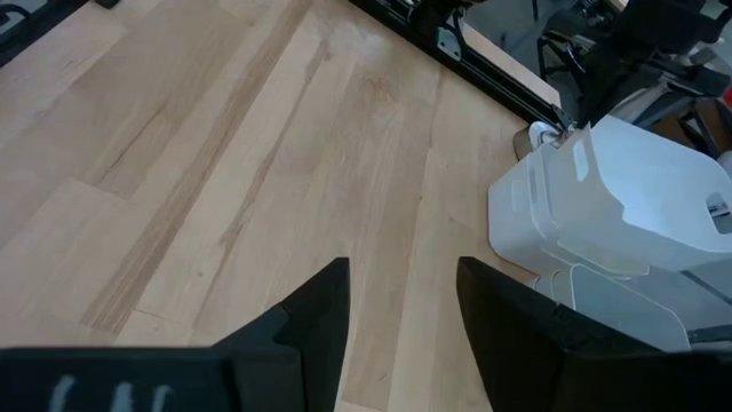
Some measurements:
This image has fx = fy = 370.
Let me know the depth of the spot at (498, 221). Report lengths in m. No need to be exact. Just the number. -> 0.51
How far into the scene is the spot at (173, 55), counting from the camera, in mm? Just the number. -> 392
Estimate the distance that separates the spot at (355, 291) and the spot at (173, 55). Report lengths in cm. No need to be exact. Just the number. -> 31
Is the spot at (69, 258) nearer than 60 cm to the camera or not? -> yes
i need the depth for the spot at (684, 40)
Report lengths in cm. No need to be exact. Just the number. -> 34
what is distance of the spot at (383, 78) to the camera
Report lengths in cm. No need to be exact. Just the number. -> 55
